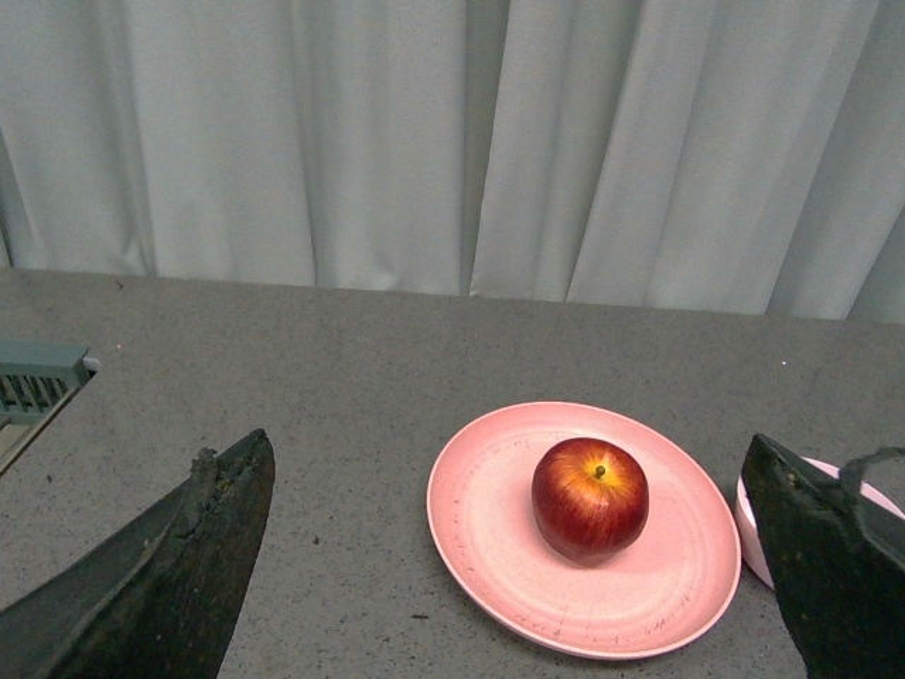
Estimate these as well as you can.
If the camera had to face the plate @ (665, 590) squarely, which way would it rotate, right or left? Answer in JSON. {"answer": "right"}
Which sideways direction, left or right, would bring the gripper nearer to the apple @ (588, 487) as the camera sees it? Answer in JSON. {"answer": "right"}
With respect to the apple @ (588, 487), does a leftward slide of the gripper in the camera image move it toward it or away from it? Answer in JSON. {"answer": "away from it"}
